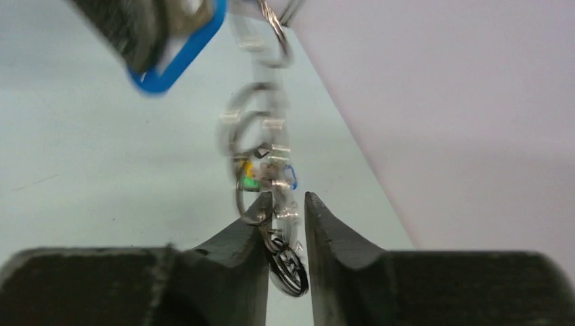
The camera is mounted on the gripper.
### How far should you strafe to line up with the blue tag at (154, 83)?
Left 1.6 inches.

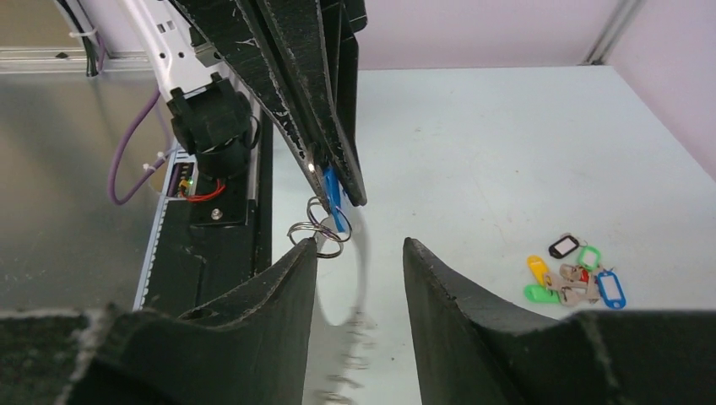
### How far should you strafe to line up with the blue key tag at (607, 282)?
Right 12.2 inches.

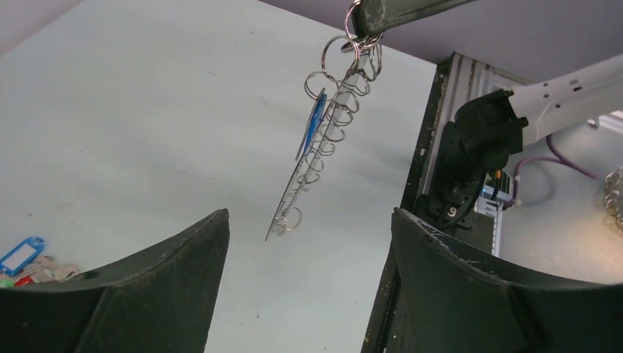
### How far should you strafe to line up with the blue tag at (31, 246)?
Left 13.3 inches.

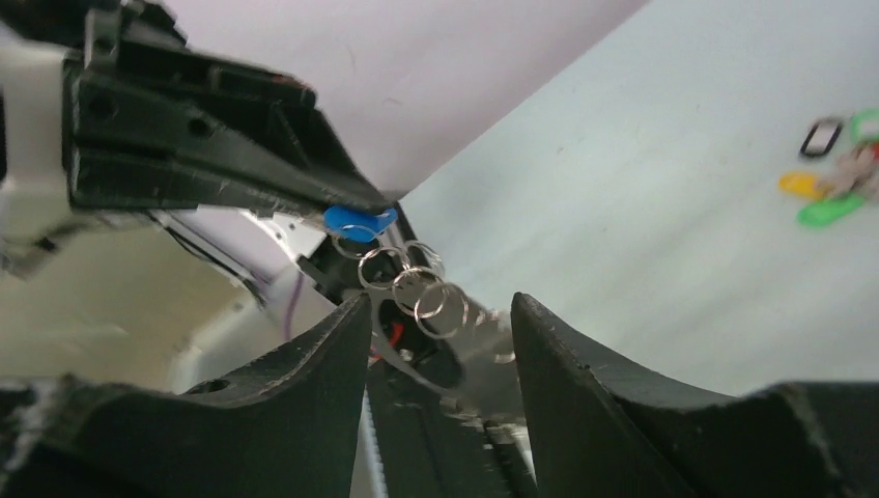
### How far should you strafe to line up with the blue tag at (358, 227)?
Left 1.3 inches.

